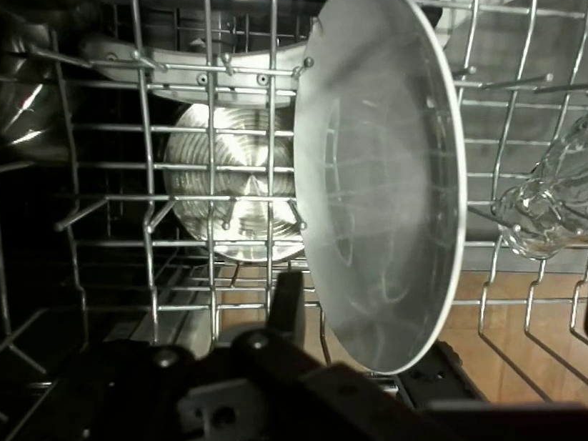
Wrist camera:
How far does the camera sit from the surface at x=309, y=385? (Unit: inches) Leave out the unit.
3.6
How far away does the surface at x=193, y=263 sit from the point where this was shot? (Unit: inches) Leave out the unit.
16.2
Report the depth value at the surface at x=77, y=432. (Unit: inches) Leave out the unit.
11.4
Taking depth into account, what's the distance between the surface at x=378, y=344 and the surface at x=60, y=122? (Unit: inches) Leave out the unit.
9.8
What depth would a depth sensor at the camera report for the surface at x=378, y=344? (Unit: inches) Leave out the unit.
10.3
